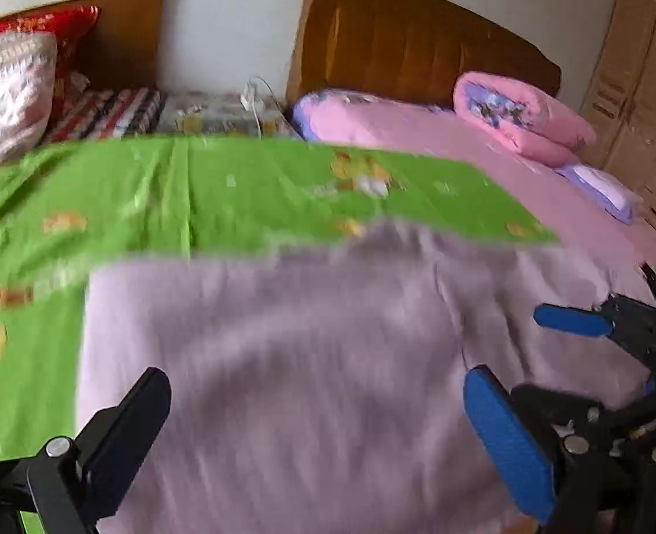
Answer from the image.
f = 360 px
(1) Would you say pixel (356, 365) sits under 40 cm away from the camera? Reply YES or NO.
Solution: YES.
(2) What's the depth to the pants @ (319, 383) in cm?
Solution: Around 18.3 cm.
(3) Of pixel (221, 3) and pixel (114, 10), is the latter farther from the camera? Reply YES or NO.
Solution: NO.
